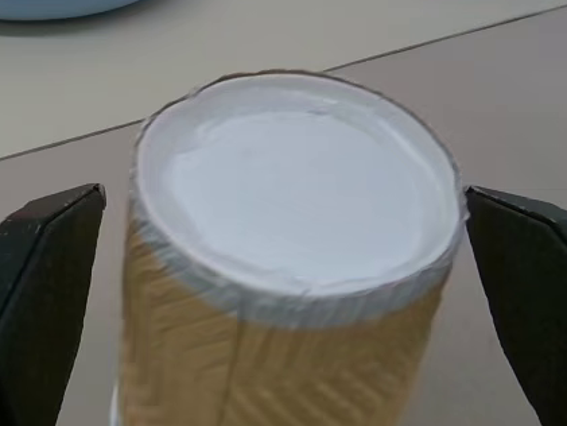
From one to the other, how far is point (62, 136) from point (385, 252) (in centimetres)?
16.9

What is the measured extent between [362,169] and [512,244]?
2.6 centimetres

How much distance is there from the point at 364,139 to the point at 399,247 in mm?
28

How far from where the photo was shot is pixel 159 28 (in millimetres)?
278

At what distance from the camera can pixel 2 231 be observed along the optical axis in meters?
0.071

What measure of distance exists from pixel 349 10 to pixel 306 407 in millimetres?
289

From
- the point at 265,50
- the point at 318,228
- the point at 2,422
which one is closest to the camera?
the point at 2,422

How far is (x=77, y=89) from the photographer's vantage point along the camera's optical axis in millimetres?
231

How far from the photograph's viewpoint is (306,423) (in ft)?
0.286

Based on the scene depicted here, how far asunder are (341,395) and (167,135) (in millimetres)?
52

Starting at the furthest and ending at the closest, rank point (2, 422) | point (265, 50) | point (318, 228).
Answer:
point (265, 50) > point (318, 228) > point (2, 422)

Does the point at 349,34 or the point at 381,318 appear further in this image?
the point at 349,34

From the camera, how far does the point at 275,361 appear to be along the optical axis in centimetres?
8.1

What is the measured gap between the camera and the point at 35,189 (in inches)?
7.37

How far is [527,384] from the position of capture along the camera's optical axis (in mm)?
84

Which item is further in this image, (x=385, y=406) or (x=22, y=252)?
(x=385, y=406)

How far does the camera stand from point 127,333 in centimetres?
9.9

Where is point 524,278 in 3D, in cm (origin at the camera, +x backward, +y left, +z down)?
(-8.4, -3.6, 1.0)

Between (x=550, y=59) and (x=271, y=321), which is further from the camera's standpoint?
(x=550, y=59)

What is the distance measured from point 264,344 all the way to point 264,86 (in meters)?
0.054

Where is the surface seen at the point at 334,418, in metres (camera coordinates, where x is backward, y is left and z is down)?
(-0.089, -0.008, 0.033)

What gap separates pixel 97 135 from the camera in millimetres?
212

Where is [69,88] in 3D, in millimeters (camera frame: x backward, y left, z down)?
(-231, 97, -56)
